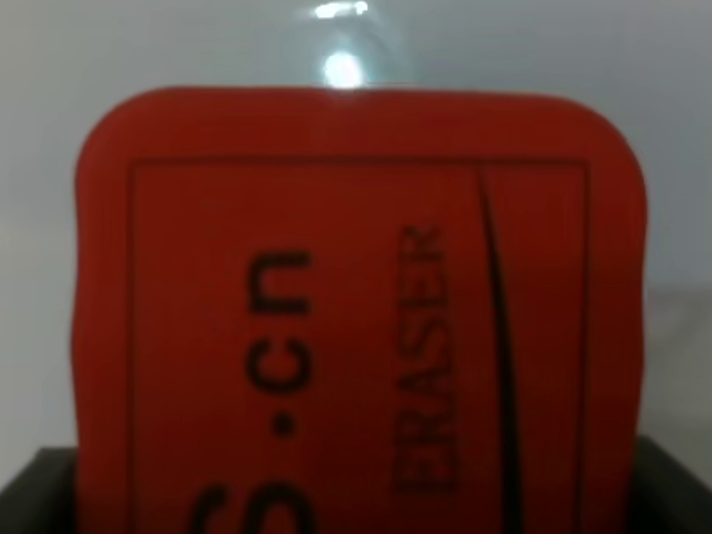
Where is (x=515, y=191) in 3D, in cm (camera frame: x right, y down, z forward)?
(1.7, -0.8, 11.2)

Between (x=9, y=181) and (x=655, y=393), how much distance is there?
11.8 centimetres

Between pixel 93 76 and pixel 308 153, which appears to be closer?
pixel 308 153

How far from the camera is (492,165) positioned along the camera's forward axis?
4.41 inches

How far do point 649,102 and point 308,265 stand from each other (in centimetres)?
9.5

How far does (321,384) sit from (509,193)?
0.093 ft

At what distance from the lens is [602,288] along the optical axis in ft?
0.373

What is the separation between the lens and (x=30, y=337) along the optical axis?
0.189 m

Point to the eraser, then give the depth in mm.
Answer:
(356,365), 113 mm

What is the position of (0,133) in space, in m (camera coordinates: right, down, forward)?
(-0.063, -0.023, 0.186)

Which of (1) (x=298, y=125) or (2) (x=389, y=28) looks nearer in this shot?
(1) (x=298, y=125)

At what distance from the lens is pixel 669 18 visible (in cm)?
18.4

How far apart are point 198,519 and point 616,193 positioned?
5.6 centimetres

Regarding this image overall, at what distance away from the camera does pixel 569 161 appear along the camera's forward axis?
0.370ft

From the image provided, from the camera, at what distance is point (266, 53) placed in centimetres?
18.5

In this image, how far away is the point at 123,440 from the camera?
0.368ft

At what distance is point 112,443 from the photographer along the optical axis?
11.2 centimetres
